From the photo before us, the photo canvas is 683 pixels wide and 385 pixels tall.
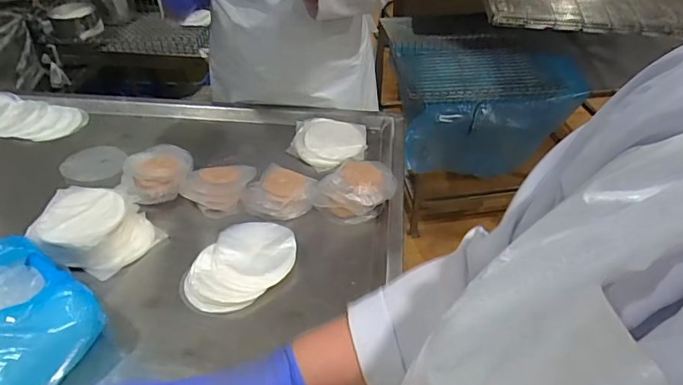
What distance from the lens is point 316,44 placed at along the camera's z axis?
3.262ft

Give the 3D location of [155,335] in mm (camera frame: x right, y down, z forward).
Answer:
(-263, 202, 658)

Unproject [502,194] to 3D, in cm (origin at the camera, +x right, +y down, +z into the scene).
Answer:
(64.4, 0.6, 182.2)

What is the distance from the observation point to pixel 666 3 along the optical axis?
3.974 feet

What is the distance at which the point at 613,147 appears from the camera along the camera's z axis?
0.229 meters

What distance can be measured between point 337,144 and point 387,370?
0.631 metres

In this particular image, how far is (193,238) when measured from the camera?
801 mm

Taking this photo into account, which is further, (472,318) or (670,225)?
(472,318)

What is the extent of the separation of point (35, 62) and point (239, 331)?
4.438 feet

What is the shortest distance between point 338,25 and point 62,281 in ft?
2.305

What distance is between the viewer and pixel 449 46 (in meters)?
1.738

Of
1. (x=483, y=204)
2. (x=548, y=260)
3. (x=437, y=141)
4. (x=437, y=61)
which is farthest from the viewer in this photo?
(x=483, y=204)

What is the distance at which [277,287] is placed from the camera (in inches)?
27.64

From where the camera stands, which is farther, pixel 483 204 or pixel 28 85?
pixel 483 204

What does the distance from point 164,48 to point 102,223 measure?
36.90 inches

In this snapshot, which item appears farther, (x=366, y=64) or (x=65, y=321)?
(x=366, y=64)

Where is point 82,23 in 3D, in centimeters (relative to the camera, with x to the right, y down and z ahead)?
(-83.8, -54.8, 151.2)

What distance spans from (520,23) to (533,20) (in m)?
0.036

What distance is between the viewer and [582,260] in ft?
0.648

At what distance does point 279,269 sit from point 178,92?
198.6cm

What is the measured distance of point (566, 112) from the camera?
5.040ft

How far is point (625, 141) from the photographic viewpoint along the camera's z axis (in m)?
0.222

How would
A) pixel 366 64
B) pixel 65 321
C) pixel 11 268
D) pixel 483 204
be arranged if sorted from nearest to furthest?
pixel 65 321 < pixel 11 268 < pixel 366 64 < pixel 483 204
